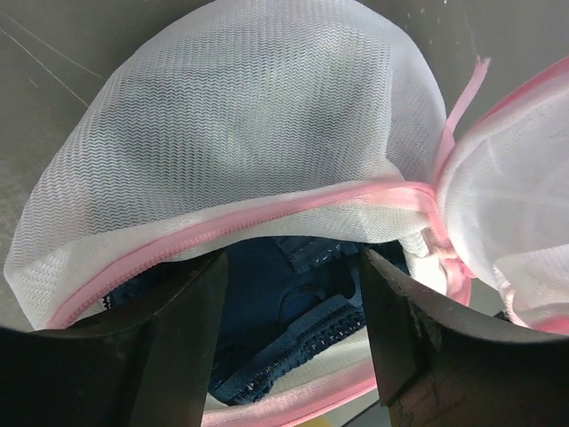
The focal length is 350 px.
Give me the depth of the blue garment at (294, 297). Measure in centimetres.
15.1 cm.
